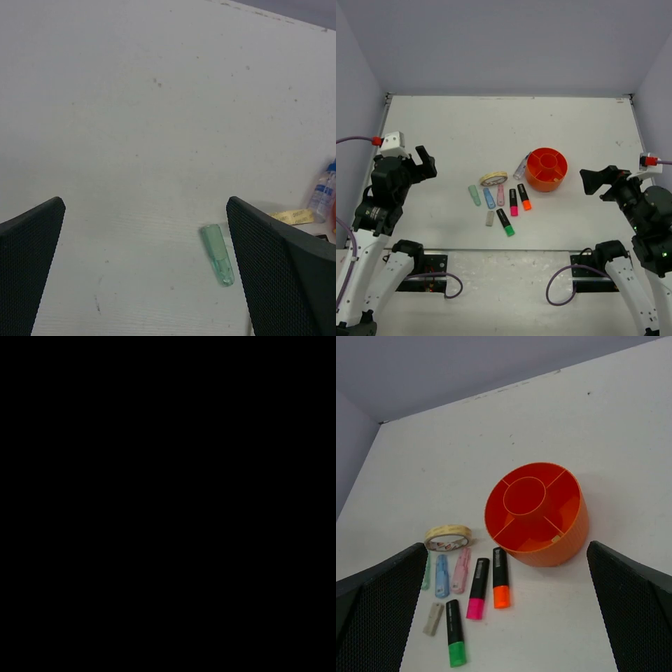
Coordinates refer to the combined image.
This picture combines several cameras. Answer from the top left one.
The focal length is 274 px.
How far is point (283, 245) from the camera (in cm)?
8.5
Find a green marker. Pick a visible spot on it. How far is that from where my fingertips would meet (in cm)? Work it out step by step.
Where the fingertips would meet: at (141, 215), depth ≈ 14.8 cm
Green marker: at (218, 254), depth ≈ 37.5 cm
Forward = object depth − fingertip depth = 37.5 − 14.8 = 22.7 cm
Right of the fingertips ≈ 9.2 cm
Down from the fingertips ≈ 9.2 cm
Total distance = √(forward² + right² + down²) = √(22.7² + 9.2² + 9.2²) = 26.2 cm
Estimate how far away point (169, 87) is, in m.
0.455
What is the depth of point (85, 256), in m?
0.351
